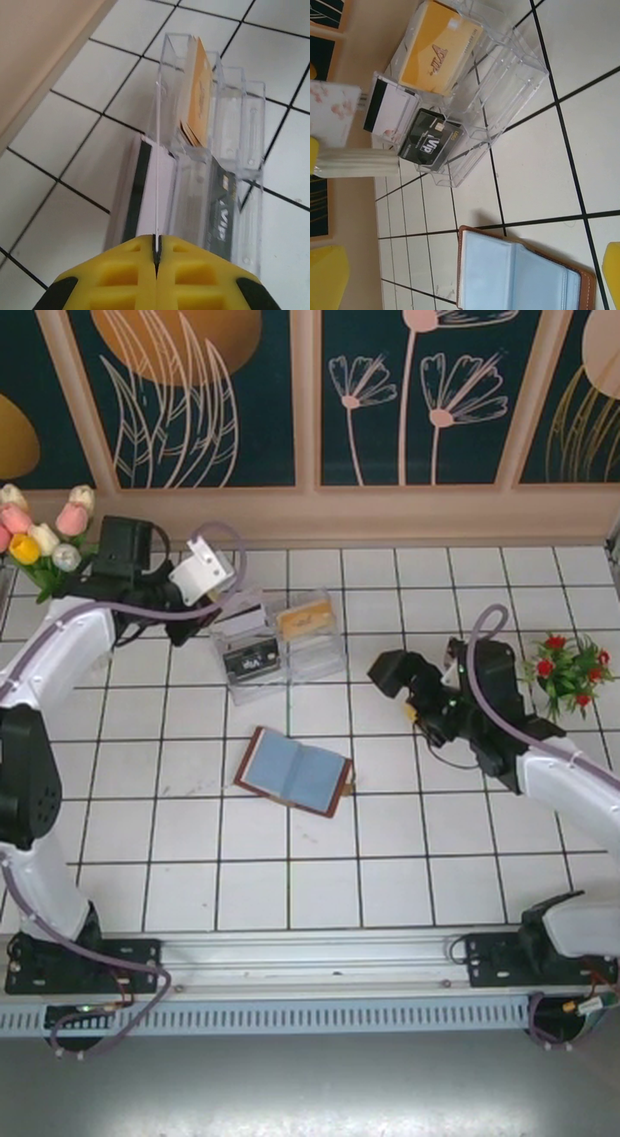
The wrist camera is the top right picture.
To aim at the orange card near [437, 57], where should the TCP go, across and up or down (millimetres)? left by 34 millimeters, up by 50 millimeters
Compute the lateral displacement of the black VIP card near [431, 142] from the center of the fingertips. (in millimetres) left by 50 millimeters
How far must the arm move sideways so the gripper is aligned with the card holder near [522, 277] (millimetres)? right by 49 millimeters
